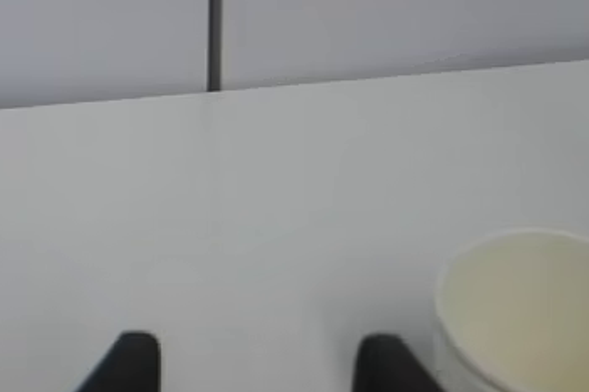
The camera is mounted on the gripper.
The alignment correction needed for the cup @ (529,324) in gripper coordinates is 10 cm to the right and 9 cm down.
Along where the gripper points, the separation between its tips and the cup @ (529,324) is 15 cm.
